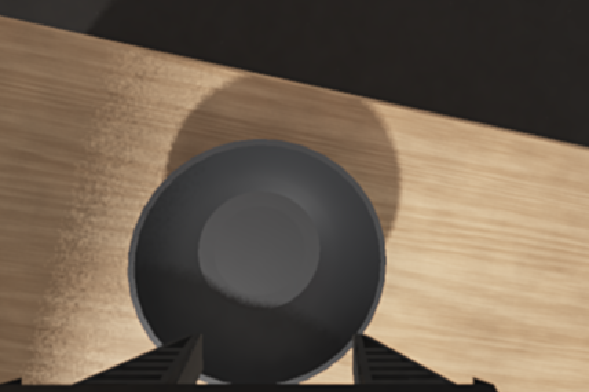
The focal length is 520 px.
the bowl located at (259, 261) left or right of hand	Left.
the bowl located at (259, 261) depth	11.4 inches.
